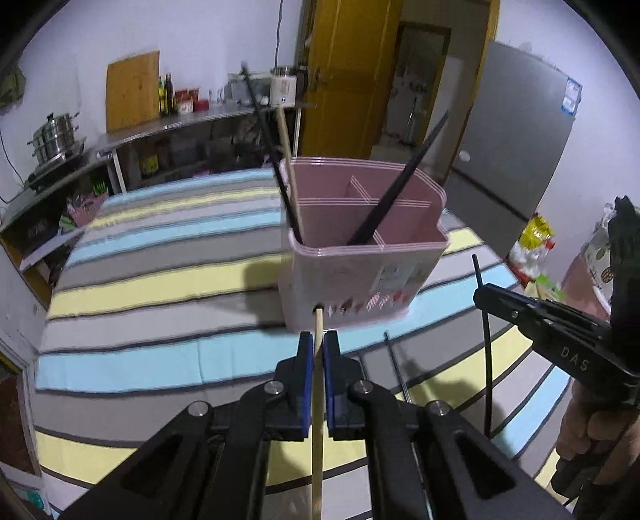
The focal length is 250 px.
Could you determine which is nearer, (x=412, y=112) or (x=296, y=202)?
(x=296, y=202)

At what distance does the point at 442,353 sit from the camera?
0.793 ft

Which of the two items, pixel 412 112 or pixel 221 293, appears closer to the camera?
pixel 221 293

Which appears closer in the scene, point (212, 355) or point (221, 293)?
point (212, 355)

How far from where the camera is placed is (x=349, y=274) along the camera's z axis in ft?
0.634

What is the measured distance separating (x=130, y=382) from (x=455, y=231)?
20.98 inches

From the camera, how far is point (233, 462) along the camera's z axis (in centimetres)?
4.6

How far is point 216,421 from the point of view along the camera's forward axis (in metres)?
0.065

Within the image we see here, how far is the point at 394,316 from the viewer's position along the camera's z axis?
266mm

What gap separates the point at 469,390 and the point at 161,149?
5.205 feet

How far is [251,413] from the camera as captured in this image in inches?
2.61

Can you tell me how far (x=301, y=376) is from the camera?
0.088 meters

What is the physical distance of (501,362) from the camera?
9.24 inches

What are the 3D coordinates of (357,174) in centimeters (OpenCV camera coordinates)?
(4.1, -10.0, 23.0)

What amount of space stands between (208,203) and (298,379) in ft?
1.277

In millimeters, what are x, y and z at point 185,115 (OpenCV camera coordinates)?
(-676, -820, 940)

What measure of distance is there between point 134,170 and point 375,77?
1.775 m

